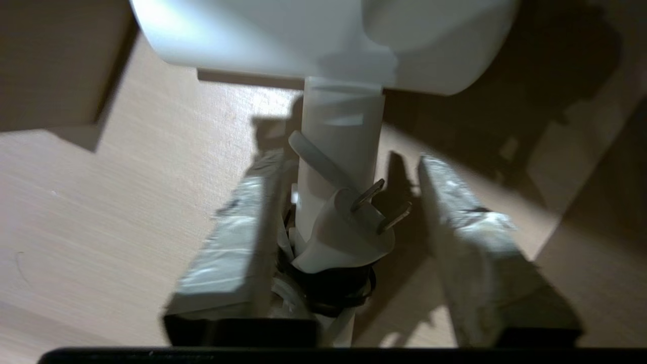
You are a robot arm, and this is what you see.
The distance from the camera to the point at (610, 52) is 16 cm.
